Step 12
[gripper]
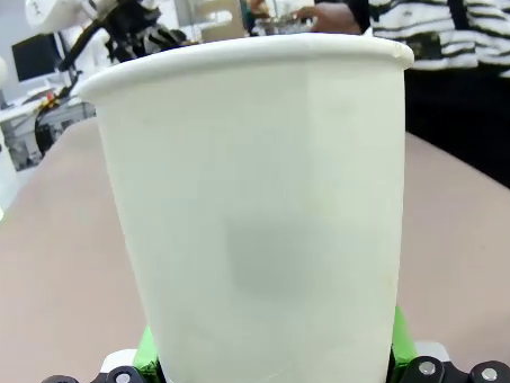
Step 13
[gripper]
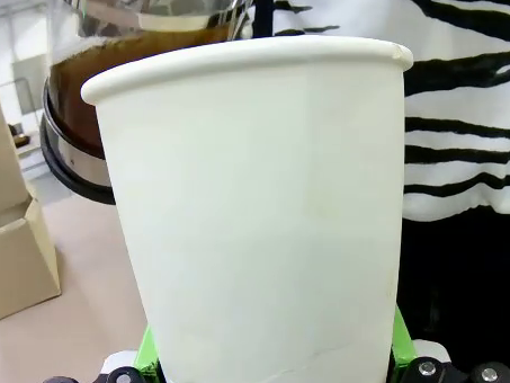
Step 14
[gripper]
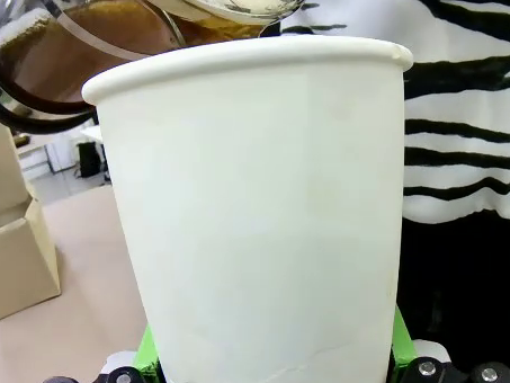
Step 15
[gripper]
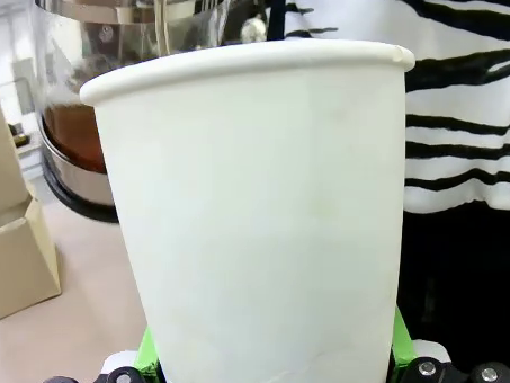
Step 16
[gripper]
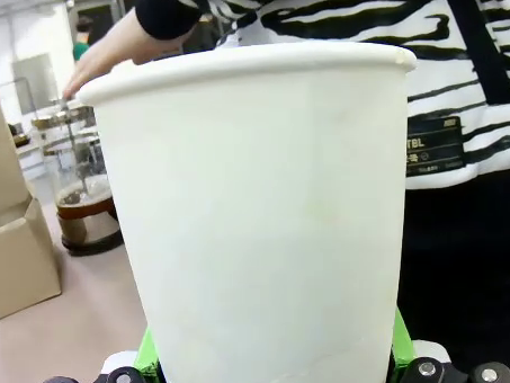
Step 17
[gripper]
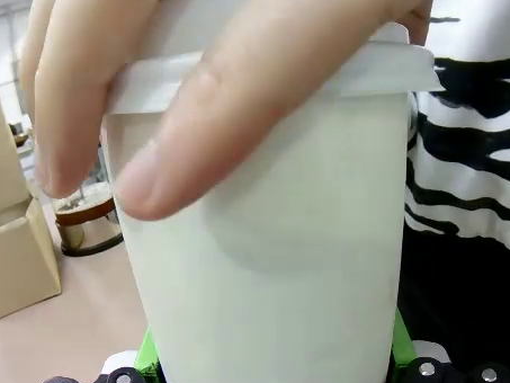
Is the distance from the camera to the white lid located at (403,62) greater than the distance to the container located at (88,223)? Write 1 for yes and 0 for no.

0

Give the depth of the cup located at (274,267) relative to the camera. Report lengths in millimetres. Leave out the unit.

74

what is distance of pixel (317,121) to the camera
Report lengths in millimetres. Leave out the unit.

66

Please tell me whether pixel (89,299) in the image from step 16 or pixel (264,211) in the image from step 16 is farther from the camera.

pixel (89,299) in the image from step 16

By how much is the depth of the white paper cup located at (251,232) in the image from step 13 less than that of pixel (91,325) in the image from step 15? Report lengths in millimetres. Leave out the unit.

259

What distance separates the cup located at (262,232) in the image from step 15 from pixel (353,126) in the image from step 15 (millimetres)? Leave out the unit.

26

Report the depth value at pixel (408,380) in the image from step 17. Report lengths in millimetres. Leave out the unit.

88

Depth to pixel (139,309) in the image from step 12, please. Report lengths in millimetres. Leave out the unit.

303

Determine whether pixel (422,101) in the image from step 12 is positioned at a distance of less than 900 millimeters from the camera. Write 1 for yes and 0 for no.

1

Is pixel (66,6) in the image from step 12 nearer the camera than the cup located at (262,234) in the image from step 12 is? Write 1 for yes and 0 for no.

0

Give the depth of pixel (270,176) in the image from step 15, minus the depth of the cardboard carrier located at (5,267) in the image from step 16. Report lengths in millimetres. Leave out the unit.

-283

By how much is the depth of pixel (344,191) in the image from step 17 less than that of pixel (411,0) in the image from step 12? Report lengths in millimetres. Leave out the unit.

427

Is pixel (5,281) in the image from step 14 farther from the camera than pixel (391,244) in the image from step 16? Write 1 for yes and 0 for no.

1

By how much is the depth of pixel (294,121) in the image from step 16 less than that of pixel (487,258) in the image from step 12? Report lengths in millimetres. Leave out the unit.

216

